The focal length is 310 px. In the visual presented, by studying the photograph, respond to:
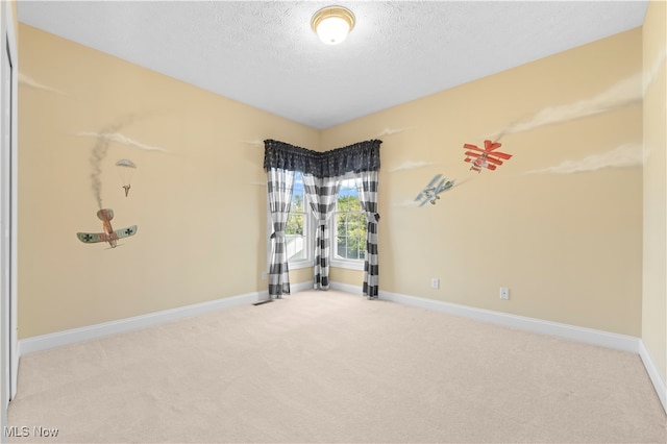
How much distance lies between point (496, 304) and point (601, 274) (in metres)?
0.99

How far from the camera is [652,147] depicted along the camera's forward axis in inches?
94.0

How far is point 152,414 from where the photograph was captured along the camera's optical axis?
1837 millimetres

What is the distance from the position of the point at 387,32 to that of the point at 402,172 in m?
1.93

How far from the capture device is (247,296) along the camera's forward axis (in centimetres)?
422

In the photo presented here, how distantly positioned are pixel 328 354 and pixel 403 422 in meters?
0.97

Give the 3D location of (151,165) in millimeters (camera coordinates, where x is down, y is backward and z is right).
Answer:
(-623, -3389, -1996)

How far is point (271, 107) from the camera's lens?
4383 mm

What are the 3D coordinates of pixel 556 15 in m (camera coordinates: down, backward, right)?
(-1.69, -2.53, 1.82)

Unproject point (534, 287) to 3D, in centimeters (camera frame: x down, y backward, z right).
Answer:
(68, -320, 208)

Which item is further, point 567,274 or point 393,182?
point 393,182

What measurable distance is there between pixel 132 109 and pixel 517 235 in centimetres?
429

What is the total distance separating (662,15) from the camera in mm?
2125

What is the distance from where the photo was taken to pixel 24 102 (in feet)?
8.63

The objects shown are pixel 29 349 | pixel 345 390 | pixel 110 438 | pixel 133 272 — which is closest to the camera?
pixel 110 438

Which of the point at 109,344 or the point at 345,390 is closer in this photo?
the point at 345,390

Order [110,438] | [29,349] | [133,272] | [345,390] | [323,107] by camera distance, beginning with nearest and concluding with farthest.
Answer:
1. [110,438]
2. [345,390]
3. [29,349]
4. [133,272]
5. [323,107]

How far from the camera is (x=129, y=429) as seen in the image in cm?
170

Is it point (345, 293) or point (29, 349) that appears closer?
point (29, 349)

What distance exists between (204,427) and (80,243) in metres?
2.25

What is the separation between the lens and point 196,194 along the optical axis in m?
3.75

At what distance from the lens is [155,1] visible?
2371 mm

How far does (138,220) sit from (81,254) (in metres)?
0.57
